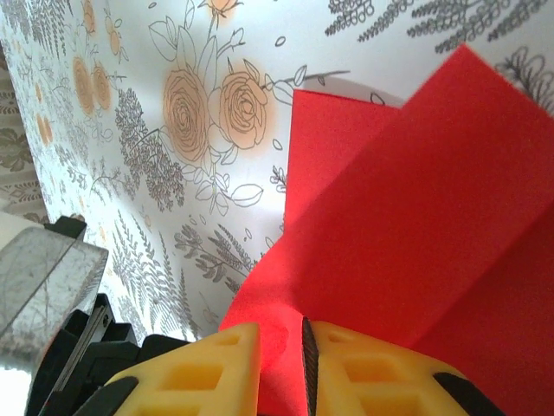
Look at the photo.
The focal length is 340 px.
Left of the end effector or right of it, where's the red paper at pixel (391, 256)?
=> right
